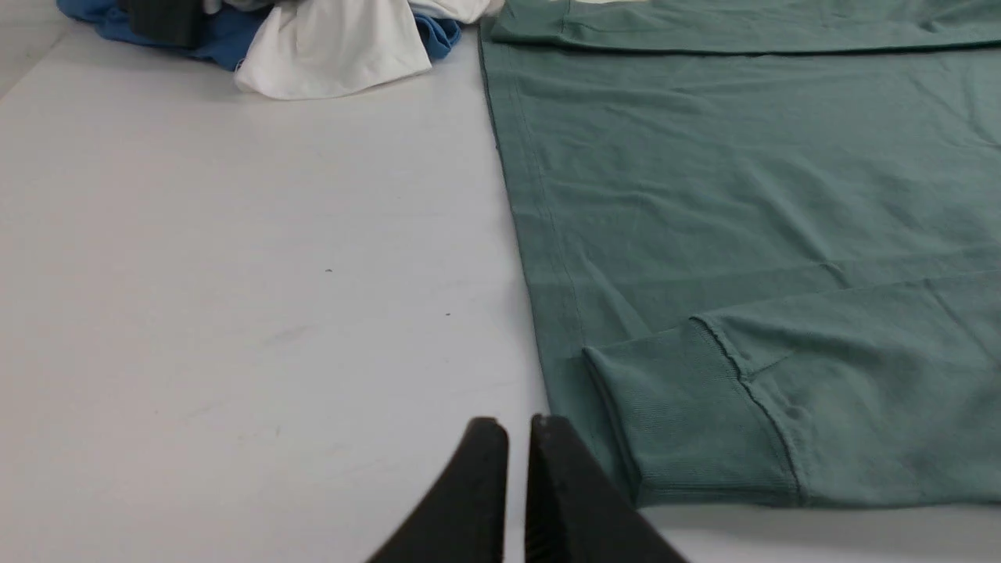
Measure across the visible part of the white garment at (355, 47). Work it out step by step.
Actual span ≈ 12.6 cm
Opposite edges: (248, 52), (421, 44)
Apparent span = √((421 − 248)² + (52 − 44)²) = 173 px
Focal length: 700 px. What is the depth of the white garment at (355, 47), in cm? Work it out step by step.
Depth = focal length × actual span ÷ apparent span = 700 × 12.6 ÷ 173 = 51.0 cm
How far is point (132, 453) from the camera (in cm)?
27.5
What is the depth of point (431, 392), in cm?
29.6
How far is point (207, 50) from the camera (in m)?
0.567
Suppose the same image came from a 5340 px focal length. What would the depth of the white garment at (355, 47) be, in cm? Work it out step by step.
Depth = focal length × actual span ÷ apparent span = 5340 × 12.6 ÷ 173 = 388.9 cm
